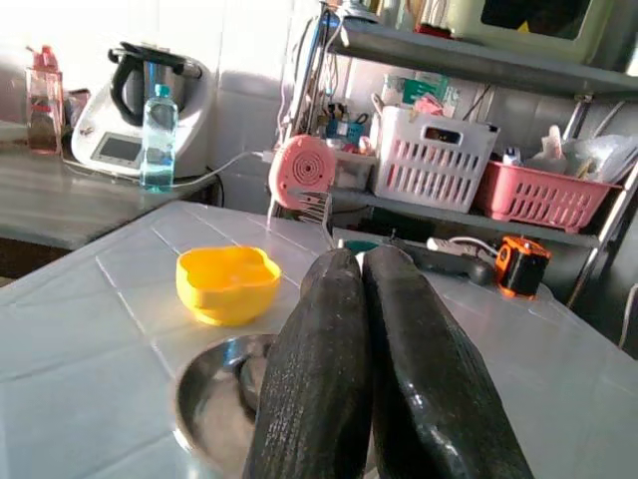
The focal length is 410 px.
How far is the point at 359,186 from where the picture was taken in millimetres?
898

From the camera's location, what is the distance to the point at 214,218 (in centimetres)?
79.3

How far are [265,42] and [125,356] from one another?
104.5 cm

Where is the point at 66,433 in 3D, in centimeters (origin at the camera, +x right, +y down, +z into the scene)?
(-16.3, 12.9, 25.6)

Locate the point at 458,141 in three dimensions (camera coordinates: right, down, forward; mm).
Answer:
(289, -190, 831)

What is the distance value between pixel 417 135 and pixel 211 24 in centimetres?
71.1

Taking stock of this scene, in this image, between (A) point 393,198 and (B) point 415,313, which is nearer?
(B) point 415,313

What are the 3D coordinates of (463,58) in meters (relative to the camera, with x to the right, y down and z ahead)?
(0.304, -0.367, 0.843)

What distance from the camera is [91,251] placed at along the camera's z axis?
0.531m

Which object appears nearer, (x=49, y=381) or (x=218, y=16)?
(x=49, y=381)

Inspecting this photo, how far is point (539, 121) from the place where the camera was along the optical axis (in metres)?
1.179

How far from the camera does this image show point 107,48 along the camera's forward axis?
45.03 inches

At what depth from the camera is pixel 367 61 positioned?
1121 mm

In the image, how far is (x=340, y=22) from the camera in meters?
0.769

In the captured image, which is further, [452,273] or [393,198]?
[393,198]

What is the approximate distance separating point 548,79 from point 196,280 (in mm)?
897

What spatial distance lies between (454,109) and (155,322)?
951 millimetres

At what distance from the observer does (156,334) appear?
0.378 m

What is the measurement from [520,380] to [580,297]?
26.62 inches

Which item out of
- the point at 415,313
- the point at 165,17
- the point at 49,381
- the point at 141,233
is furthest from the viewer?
the point at 165,17

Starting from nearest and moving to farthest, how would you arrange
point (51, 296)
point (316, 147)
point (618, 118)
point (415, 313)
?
point (415, 313) < point (51, 296) < point (316, 147) < point (618, 118)

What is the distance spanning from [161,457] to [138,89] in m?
0.895

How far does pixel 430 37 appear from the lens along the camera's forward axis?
2.597ft
